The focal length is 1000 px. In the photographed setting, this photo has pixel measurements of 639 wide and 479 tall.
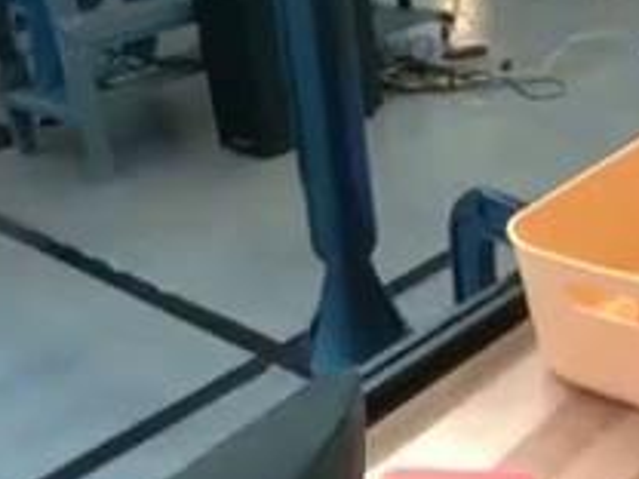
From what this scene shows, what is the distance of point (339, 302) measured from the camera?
2.099m

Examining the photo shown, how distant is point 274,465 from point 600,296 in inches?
15.40

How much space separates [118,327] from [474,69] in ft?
6.910

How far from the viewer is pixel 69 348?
97.47 inches

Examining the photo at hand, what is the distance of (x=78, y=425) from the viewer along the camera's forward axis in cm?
216.4

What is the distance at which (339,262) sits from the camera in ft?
6.798

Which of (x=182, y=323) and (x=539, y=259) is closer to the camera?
(x=539, y=259)

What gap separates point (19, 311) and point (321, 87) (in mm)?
1199

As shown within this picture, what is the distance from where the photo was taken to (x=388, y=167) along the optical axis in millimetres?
3298

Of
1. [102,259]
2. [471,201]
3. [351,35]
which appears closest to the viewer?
[471,201]

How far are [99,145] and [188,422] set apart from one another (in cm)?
170.0

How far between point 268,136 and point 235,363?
1.406 metres

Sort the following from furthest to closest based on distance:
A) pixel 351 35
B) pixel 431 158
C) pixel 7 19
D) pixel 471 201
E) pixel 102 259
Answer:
pixel 7 19 > pixel 431 158 > pixel 102 259 > pixel 351 35 > pixel 471 201

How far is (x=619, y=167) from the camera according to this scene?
0.553 meters

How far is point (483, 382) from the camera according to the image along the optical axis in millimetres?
505

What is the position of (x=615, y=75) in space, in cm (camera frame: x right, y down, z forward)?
(117.3, -65.1, 382.3)

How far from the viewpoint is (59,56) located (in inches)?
139.27

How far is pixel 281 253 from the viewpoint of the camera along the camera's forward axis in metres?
2.809

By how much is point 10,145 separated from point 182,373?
209.0 centimetres

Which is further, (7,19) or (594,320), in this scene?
(7,19)

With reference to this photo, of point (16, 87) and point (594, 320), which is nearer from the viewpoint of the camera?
point (594, 320)

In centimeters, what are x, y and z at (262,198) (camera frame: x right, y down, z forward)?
(-16.9, -13.1, 322.6)

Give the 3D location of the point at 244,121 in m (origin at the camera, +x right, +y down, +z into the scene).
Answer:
(-0.251, -0.415, 3.583)
